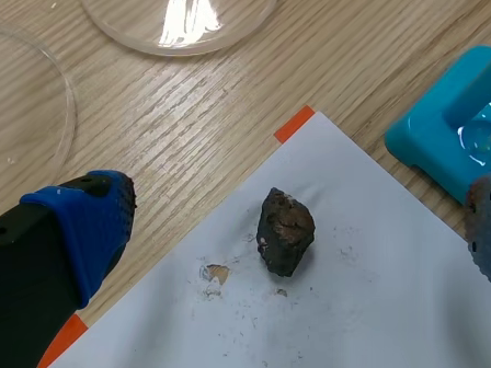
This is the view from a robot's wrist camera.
A grasp on the small dark brown mineral requires a jaw opening of about 18 millimetres.
The small dark brown mineral is at a depth of 137 millimetres.
The real-world distance between the white paper at (368, 356) and the small dark brown mineral at (286, 231) is approximately 52 millimetres.
